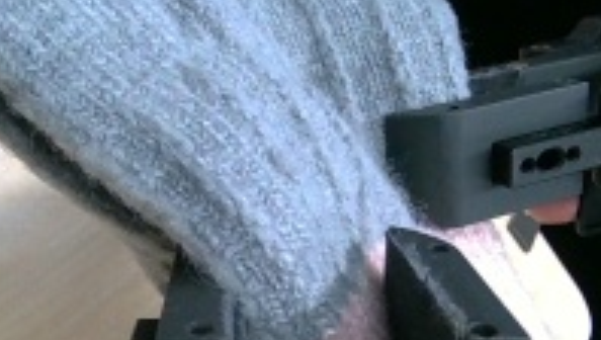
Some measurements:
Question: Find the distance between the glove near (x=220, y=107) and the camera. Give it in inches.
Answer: 3.7 in

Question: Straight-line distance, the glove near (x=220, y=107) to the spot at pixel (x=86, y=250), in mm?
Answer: 135 mm

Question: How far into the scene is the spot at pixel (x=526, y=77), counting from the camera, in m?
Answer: 0.156 m

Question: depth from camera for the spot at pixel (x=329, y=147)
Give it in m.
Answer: 0.101 m

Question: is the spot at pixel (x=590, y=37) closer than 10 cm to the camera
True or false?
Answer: false

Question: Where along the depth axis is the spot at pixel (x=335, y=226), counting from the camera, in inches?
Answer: 3.8 in

